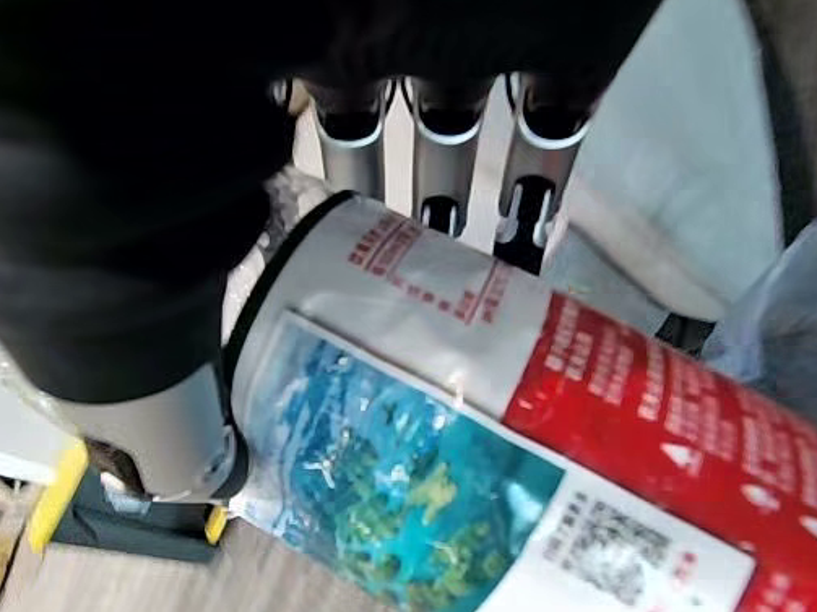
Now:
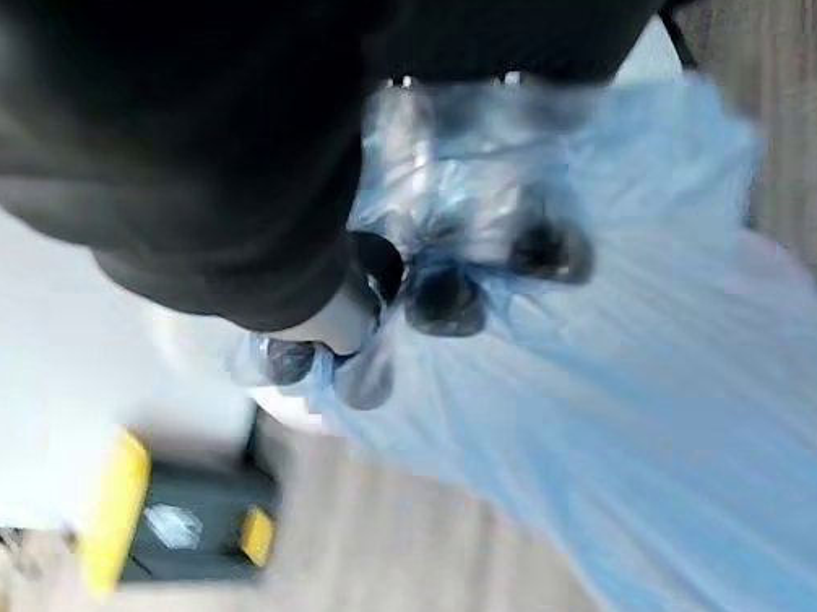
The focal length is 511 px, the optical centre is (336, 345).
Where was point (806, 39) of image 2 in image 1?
out of view
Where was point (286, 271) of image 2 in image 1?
on the gripper
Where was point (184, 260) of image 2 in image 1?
on the gripper
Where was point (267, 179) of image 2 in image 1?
on the gripper
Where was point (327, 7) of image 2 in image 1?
on the gripper
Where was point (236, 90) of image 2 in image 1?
on the gripper
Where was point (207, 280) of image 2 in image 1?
on the gripper
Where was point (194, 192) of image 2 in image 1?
on the gripper
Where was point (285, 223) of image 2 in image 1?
on the gripper
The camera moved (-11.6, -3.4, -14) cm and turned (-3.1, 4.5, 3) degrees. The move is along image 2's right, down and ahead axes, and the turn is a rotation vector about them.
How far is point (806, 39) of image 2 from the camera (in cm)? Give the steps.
In image 1: out of view, so can't triangulate
Depth ~ 62.3 cm
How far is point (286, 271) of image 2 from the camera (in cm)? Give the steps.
In image 1: it moves with the camera, so can't triangulate
Depth ~ 7.1 cm
